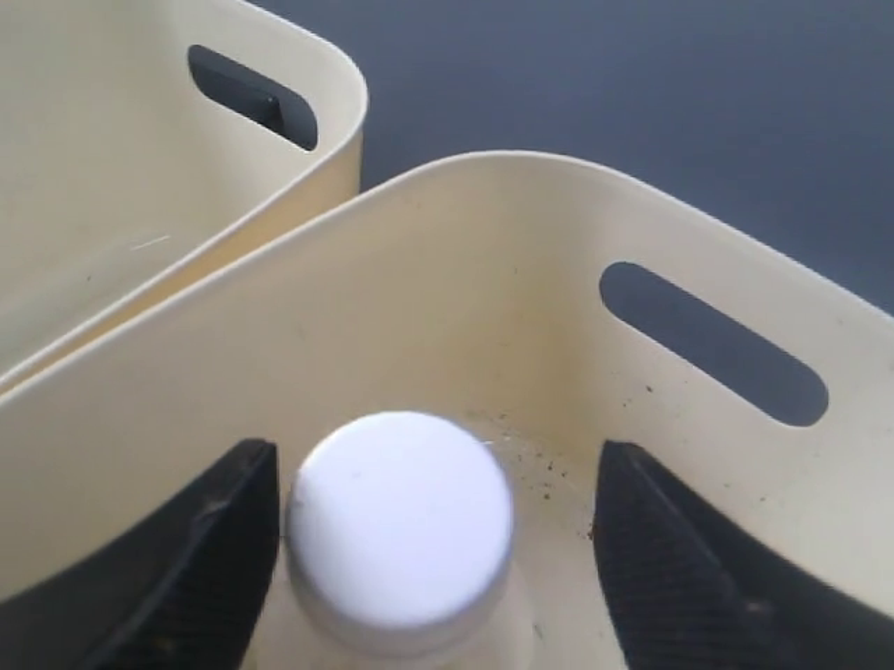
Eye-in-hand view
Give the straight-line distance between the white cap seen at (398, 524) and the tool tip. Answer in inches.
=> 0.4
